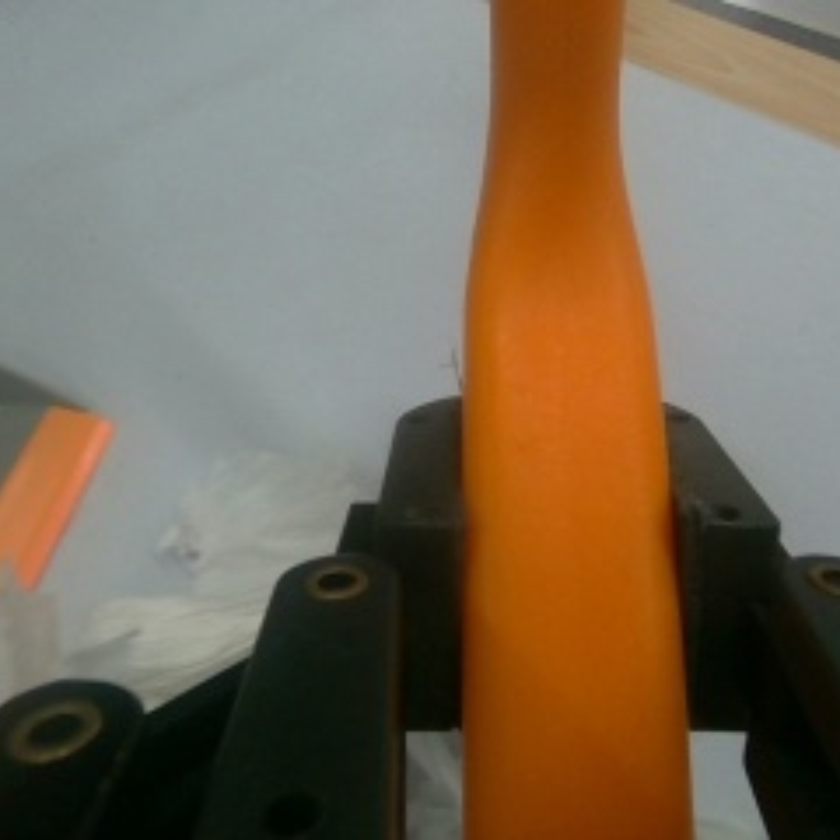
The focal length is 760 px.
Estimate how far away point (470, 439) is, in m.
0.086
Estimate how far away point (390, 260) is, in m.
0.246
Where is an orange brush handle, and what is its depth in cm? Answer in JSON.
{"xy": [575, 701], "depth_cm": 7.2}
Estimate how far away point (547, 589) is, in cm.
7.6
